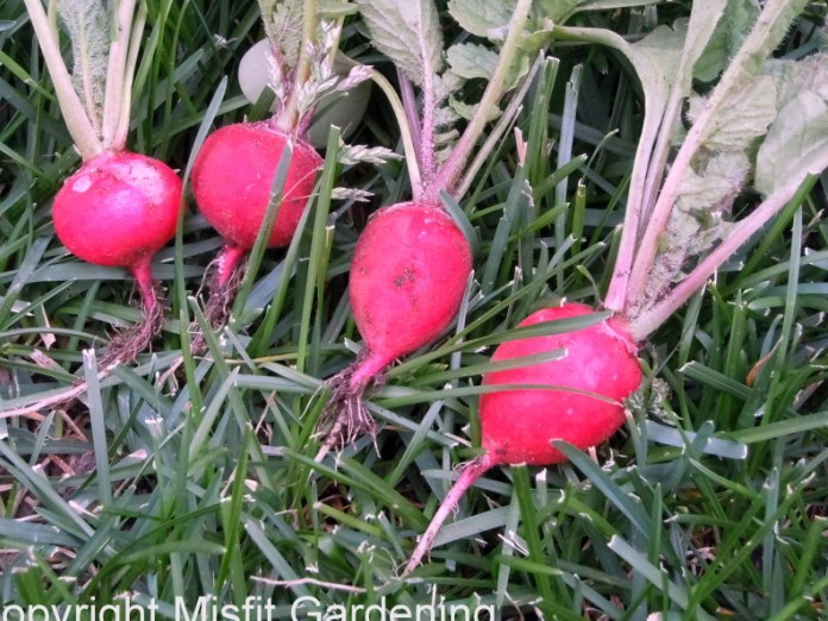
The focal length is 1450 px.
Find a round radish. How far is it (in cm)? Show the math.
Location: (547, 401)
Edges: (405, 575), (623, 322)
Size in the image = sqrt((623 - 405)**2 + (575 - 322)**2) = 334 px
Physical size ~ 6.6 cm
Depth = focal length * physical size / size in the image = 1450 * 6.6 / 334 = 28.7 cm
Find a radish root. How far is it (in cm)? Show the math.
Location: (447, 508)
Edges: (401, 577), (485, 453)
Size in the image = sqrt((485 - 401)**2 + (577 - 453)**2) = 150 px
Physical size ~ 3.0 cm
Depth = focal length * physical size / size in the image = 1450 * 3.0 / 150 = 29.0 cm
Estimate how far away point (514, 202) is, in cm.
31.0
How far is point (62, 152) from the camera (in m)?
0.33
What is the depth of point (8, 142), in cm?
33.4
